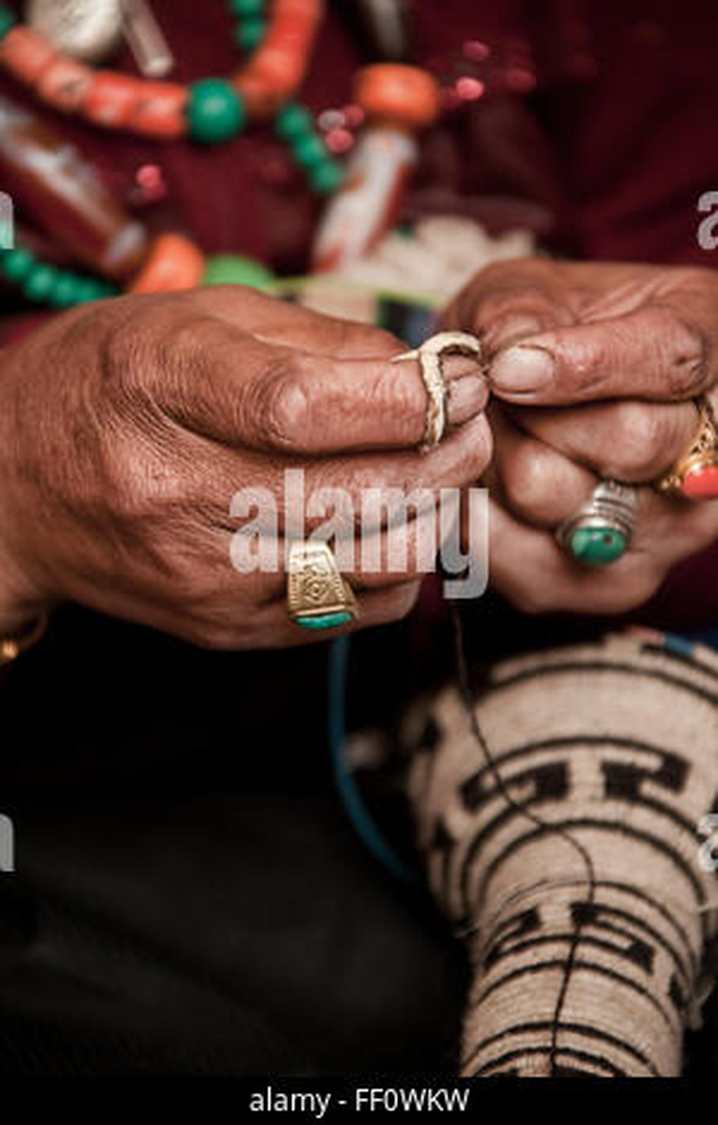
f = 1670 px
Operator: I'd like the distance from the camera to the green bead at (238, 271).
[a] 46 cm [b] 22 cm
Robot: [a]
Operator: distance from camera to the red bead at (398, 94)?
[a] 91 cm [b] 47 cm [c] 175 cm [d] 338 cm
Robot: [b]
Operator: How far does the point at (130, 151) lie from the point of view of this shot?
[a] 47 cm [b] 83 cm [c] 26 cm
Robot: [a]
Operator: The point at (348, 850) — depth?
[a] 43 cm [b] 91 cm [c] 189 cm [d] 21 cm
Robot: [a]
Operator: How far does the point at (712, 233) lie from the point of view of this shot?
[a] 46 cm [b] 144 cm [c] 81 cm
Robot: [a]
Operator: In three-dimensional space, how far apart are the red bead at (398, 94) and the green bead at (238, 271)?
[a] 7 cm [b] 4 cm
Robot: [a]
